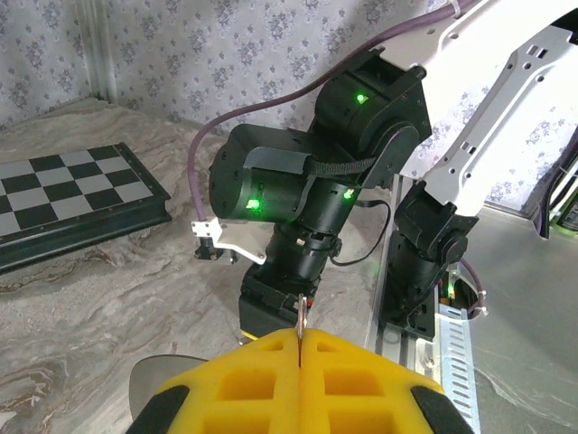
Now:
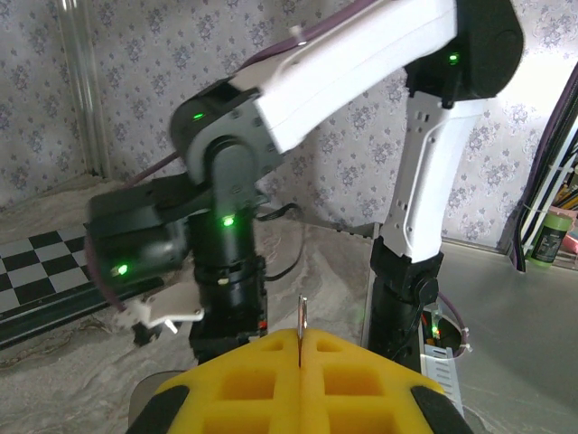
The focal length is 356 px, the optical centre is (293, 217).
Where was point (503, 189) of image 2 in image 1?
[540, 149]
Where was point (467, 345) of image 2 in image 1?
[483, 308]
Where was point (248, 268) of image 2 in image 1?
moved
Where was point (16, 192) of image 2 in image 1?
[16, 110]
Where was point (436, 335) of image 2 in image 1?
[451, 295]
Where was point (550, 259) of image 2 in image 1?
[576, 228]
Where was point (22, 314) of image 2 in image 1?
[23, 239]
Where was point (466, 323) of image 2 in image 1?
[484, 286]
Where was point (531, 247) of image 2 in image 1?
[558, 213]
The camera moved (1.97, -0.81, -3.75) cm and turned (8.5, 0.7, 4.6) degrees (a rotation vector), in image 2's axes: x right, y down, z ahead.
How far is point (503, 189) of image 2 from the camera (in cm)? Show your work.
Match in image 1: (540, 149)
Lens distortion: small
Without the rotation = (540, 149) rotated by (-8.5, -0.7, -4.6) degrees = (525, 184)
Parallax in x = 525 − 503 = 22 px
Pixels from centre = 525 − 293 = 232 px
Depth = (focal length × move right − pixels from centre × move ahead) ÷ parallax = (356 × 1.97 − 232 × (-3.75)) ÷ 22 = (701.32 − (-870)) ÷ 22 = 1571.32 ÷ 22 = 71.4 cm
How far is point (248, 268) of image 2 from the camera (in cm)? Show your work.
Match in image 1: it moved, so can't triangulate
Depth ≈ 29.9 cm
